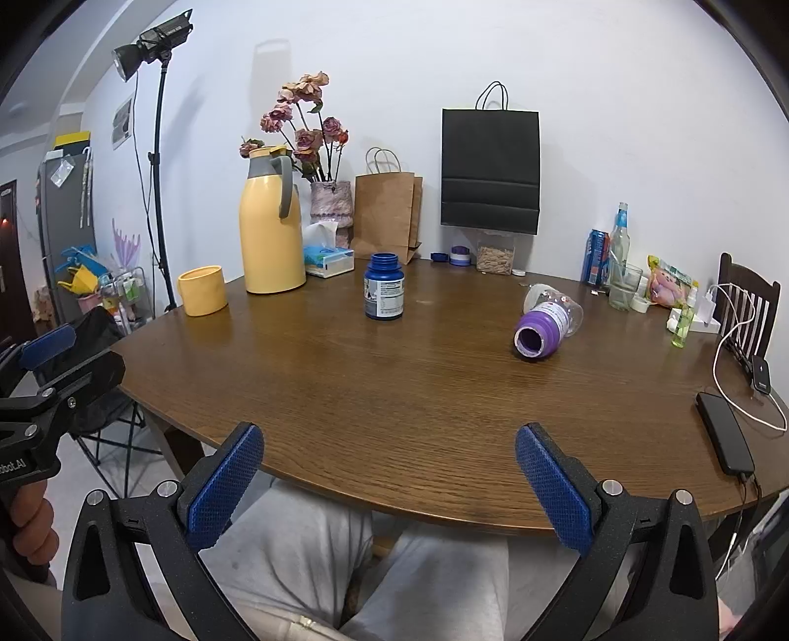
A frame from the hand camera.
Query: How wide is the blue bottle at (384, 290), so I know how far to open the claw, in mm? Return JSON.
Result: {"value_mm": 61}
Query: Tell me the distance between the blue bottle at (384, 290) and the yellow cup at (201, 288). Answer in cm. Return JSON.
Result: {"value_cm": 34.7}
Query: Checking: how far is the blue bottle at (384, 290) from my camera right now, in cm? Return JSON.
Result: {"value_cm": 46.1}
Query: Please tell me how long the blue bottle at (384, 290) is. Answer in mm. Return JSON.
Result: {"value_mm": 104}
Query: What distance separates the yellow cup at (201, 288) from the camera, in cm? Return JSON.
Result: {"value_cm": 48.4}
